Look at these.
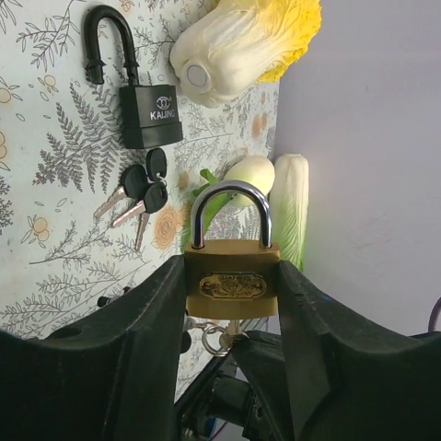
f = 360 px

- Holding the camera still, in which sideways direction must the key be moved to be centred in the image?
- Right.
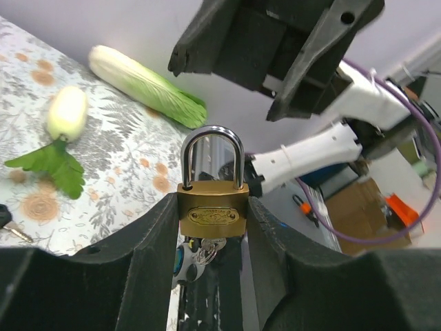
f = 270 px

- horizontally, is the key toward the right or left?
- Left.
